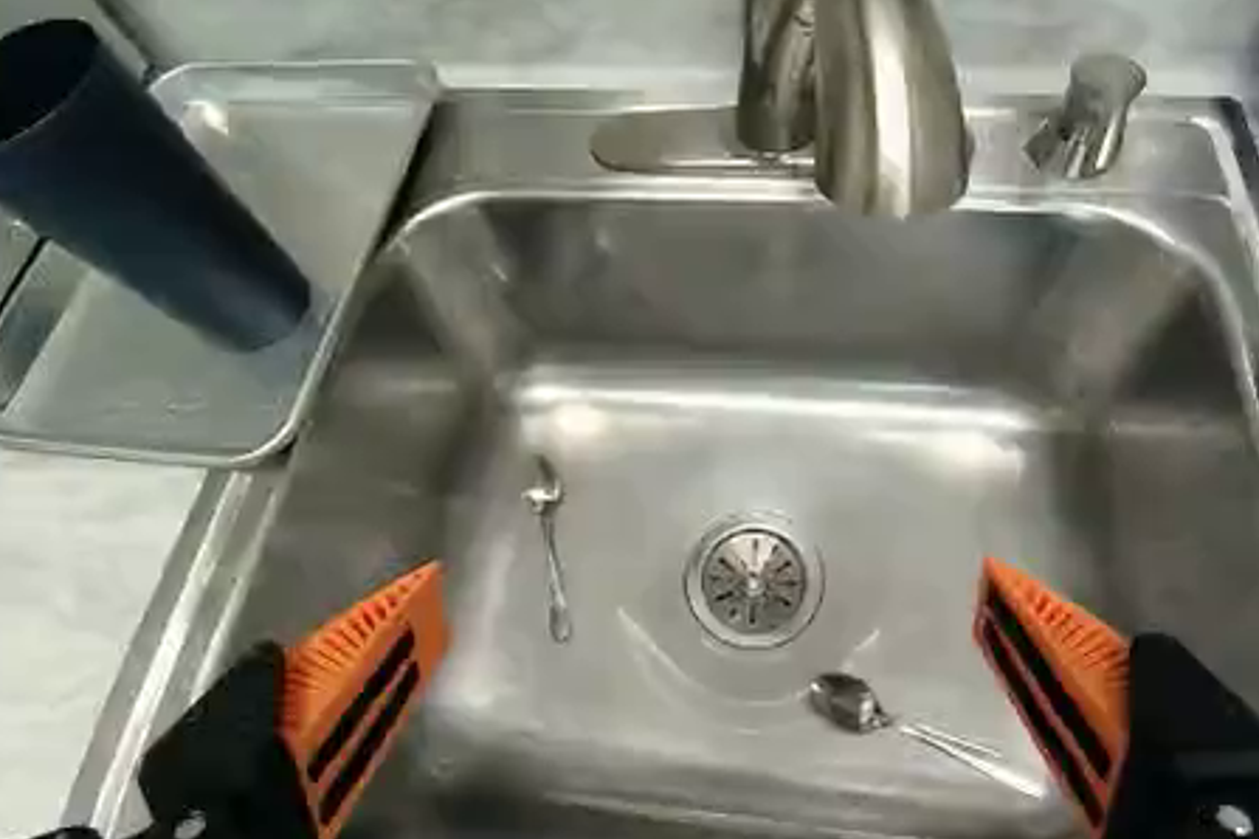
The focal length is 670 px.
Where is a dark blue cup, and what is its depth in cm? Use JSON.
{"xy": [63, 111], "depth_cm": 27.6}
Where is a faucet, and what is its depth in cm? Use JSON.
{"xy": [843, 46], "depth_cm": 21.7}
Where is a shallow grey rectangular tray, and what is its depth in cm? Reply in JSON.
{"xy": [80, 370], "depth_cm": 42.7}
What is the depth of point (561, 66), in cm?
51.1
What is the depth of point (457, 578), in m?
0.545
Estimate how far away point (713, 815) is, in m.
0.466
